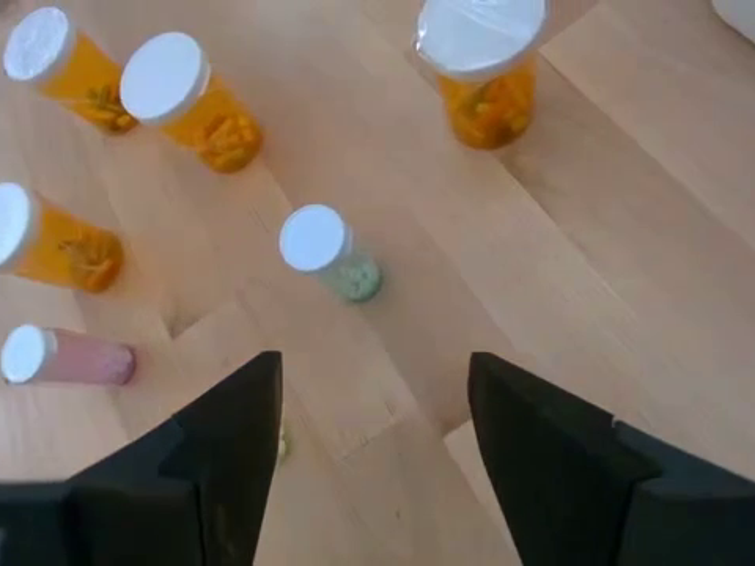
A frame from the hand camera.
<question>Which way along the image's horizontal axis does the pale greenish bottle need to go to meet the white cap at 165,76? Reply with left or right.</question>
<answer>left</answer>
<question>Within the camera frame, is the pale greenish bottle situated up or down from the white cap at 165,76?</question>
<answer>down</answer>
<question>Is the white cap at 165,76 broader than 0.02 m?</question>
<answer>yes</answer>
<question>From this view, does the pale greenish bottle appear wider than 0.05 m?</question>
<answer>no</answer>
